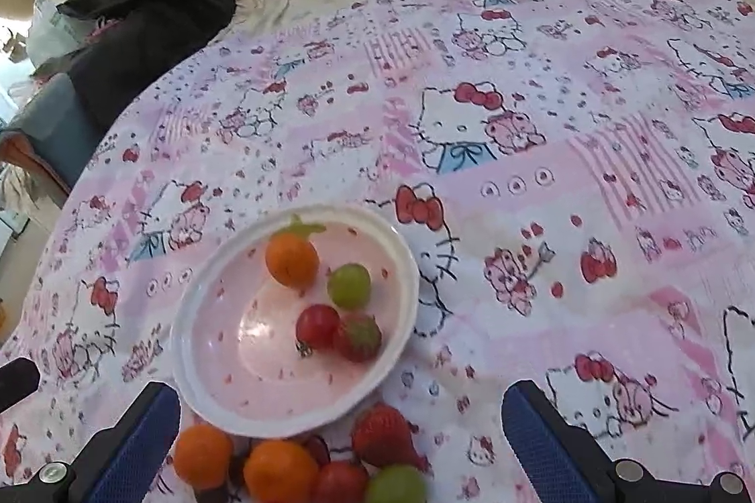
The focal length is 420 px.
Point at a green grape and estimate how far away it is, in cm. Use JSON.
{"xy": [351, 282], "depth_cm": 29.0}
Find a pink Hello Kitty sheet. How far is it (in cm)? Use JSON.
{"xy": [638, 200], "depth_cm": 23.3}
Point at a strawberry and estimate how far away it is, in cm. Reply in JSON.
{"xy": [381, 437], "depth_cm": 21.2}
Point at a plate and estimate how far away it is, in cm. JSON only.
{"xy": [243, 376], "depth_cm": 30.0}
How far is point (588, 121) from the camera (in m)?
0.29
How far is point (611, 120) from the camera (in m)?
0.28
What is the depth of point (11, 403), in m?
0.14
